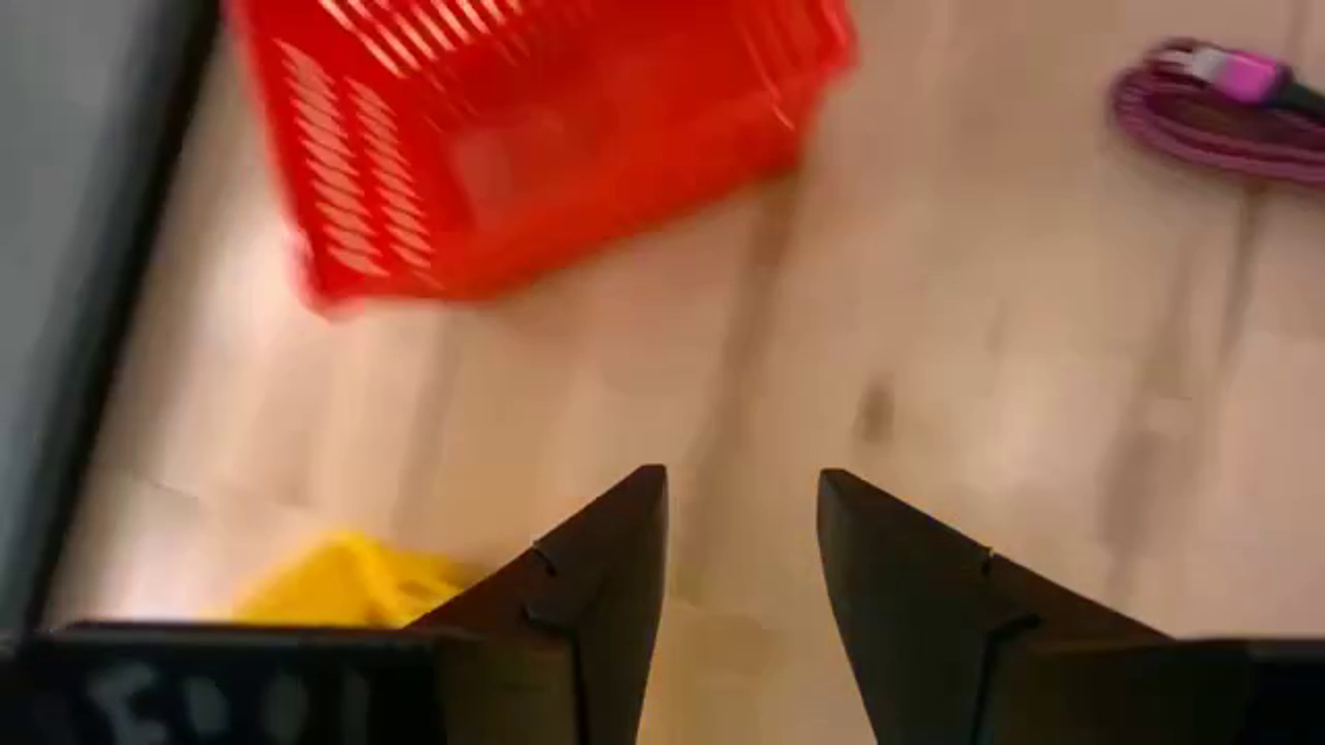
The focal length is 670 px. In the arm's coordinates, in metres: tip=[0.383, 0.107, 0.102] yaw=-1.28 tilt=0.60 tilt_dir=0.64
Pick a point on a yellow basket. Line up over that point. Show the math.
Yellow basket: at (352, 584)
Going straight down, the gripper lands at: (776, 508)
Gap right in the picture ≈ -0.111 m
Gap up in the picture ≈ -0.021 m
Picture right, in the arm's axes = (cos(yaw), sin(yaw)) = (cos(-1.28), sin(-1.28)) = (0.287, -0.958)
Picture up, in the arm's axes = (-sin(yaw), cos(yaw)) = (0.958, 0.287)
Move = gap right × picture right + gap up × picture up = -0.111 × (0.287, -0.958) + (-0.021) × (0.958, 0.287) = (-0.052, 0.100) m
Target = tip + move = (0.383, 0.107) + (-0.052, 0.100) = (0.331, 0.207) m
Length of the move = √((-0.052)² + 0.100²) = 0.113 m
Lined up to begin with (within 0.02 m)? 0.113 ≥ 0.02, so no
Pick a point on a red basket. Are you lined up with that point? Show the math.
Red basket: at (528, 135)
Going straight down, the gripper lands at: (776, 508)
Gap right in the picture ≈ -0.082 m
Gap up in the picture ≈ 0.130 m
Picture right, in the arm's axes = (cos(yaw), sin(yaw)) = (cos(-1.28), sin(-1.28)) = (0.287, -0.958)
Picture up, in the arm's axes = (-sin(yaw), cos(yaw)) = (0.958, 0.287)
Move = gap right × picture right + gap up × picture up = -0.082 × (0.287, -0.958) + 0.130 × (0.958, 0.287) = (0.101, 0.116) m
Target = tip + move = (0.383, 0.107) + (0.101, 0.116) = (0.484, 0.223) m
Length of the move = √(0.101² + 0.116²) = 0.154 m
Lined up (within 0.02 m)? 0.154 ≥ 0.02, so no
